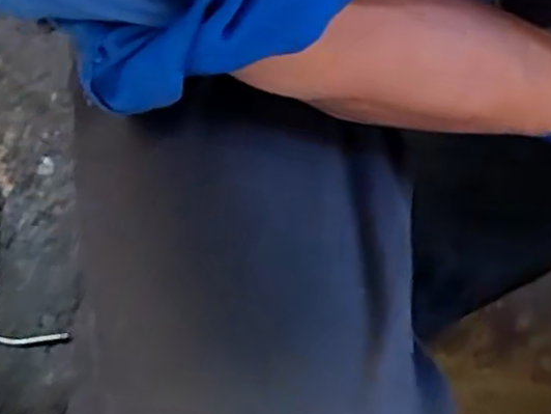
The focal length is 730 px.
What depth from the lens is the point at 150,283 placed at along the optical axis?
0.273 m

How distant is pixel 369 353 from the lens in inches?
10.54

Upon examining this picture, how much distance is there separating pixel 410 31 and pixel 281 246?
0.113 m

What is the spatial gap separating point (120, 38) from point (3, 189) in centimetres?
54.3

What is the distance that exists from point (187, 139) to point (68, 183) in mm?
494

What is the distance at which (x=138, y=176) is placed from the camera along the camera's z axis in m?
0.298

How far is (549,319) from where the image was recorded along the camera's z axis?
2.417 feet

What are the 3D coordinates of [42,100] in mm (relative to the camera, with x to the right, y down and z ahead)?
(-259, -119, 782)

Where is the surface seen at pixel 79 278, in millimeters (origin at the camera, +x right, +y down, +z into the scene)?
(-203, 72, 737)

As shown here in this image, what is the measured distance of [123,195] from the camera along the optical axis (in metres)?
0.297

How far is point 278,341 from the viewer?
0.254 m

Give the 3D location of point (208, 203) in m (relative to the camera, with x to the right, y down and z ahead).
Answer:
(-0.027, -0.002, 0.287)

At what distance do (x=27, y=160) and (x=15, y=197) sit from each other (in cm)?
4.3

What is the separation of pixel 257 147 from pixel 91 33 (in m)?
0.084

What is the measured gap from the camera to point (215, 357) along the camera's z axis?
9.84 inches

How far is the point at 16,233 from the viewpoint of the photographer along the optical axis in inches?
29.26

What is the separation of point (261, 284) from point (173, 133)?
0.078m

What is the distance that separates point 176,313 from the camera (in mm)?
262
